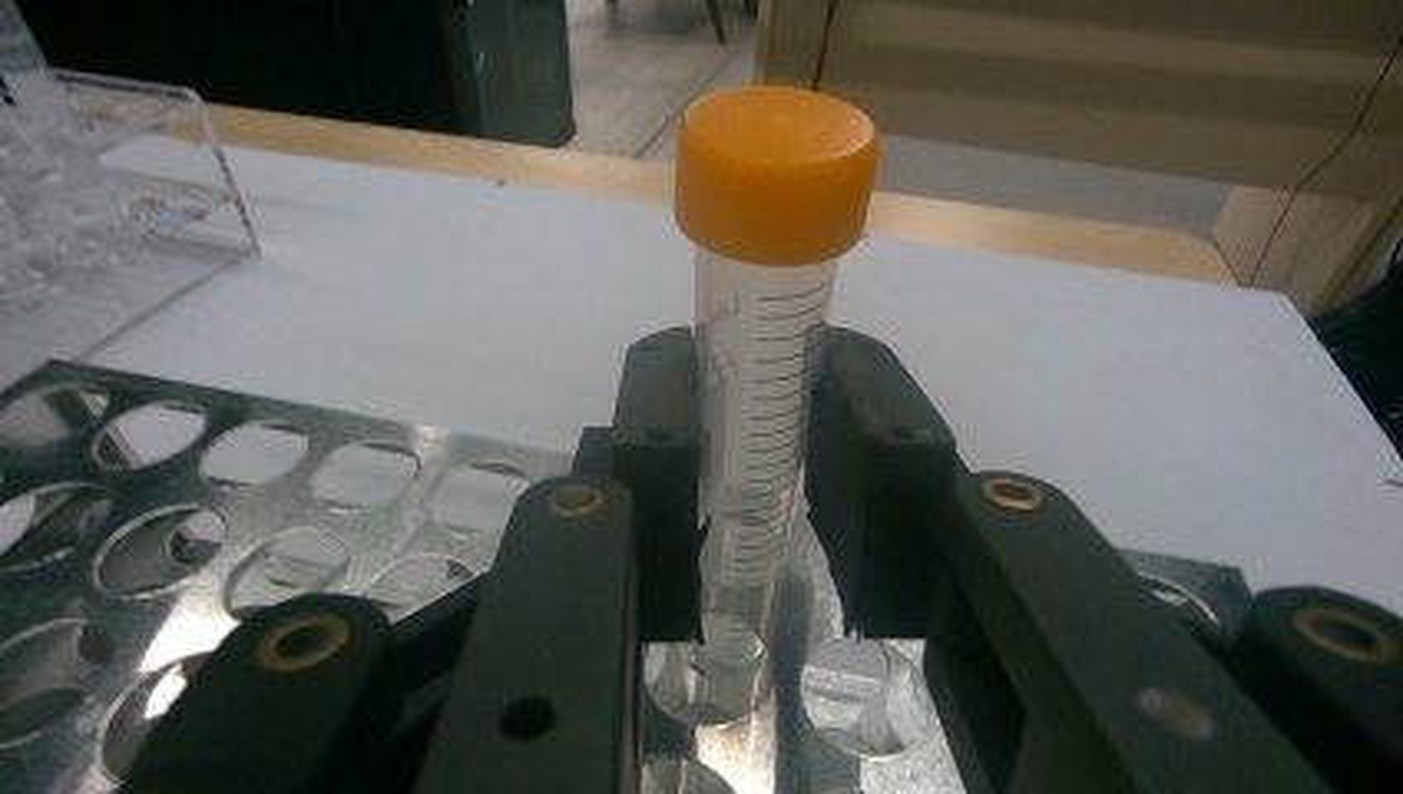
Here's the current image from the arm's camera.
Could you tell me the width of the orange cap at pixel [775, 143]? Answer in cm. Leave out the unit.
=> 1.7
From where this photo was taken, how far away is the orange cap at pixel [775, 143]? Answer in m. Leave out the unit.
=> 0.061
